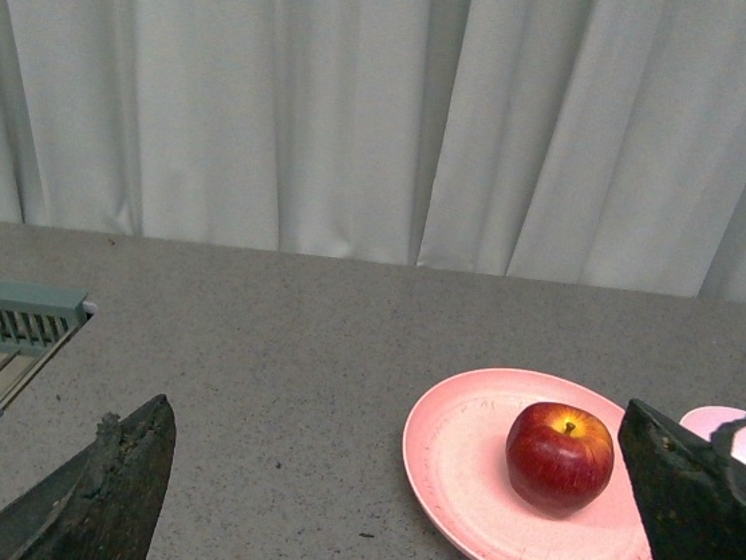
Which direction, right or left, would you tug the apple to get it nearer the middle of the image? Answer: left
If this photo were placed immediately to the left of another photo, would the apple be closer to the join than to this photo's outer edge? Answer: yes
